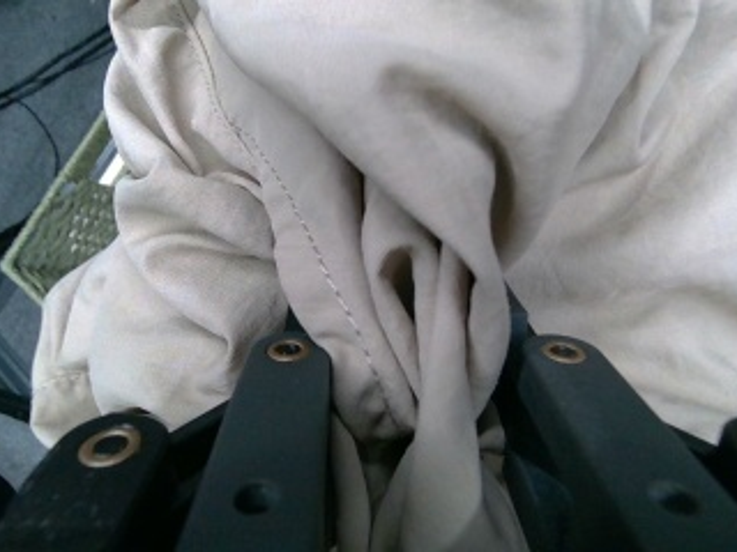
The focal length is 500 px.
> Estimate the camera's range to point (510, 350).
roughly 8.1 cm
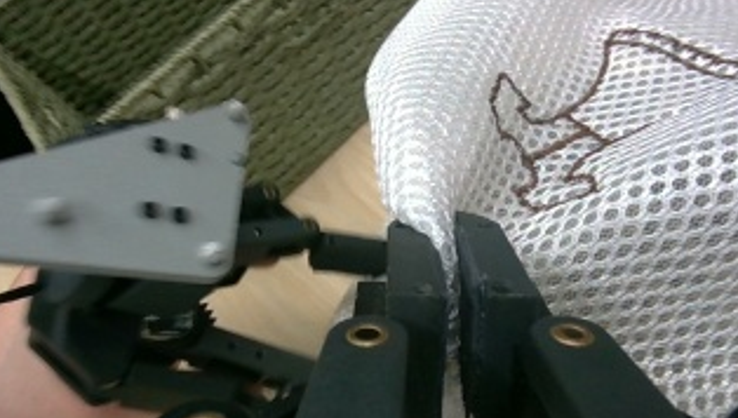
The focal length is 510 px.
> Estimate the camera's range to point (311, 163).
roughly 34.8 cm
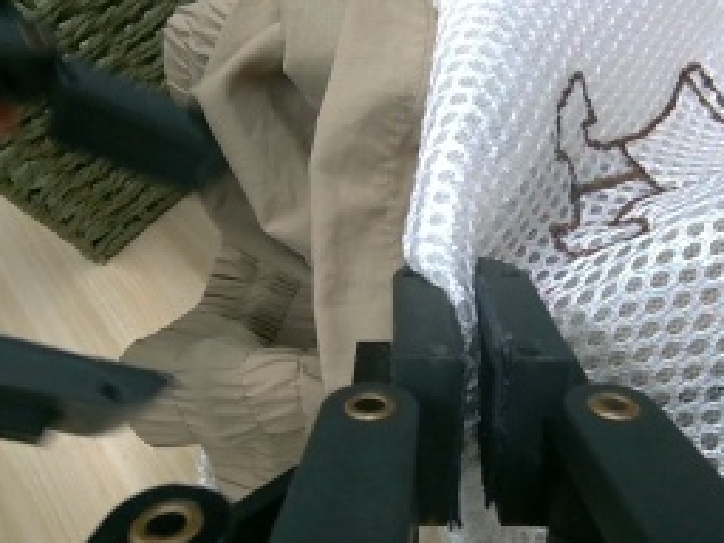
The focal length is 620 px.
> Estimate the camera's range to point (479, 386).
roughly 8.8 cm
